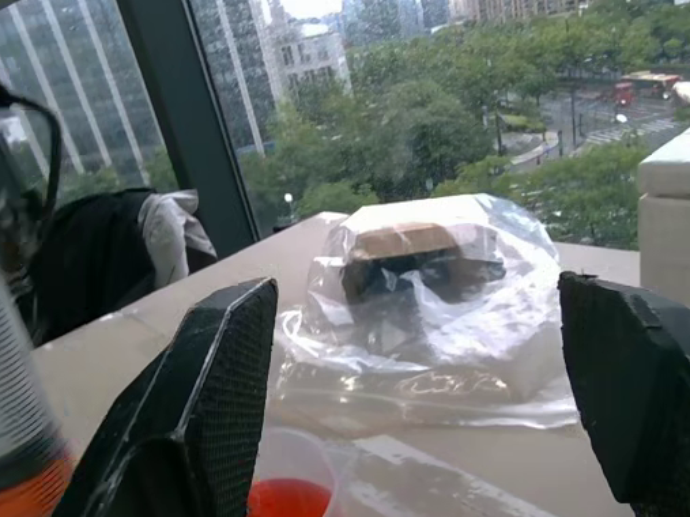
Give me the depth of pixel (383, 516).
Approx. 12.7 inches
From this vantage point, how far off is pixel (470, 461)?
Approx. 13.6 inches
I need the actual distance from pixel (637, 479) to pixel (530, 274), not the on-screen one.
Approx. 15.8 inches
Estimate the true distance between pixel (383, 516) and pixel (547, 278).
Approx. 9.2 inches
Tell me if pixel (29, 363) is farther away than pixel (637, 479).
Yes
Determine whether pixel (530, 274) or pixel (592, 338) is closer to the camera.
Pixel (592, 338)
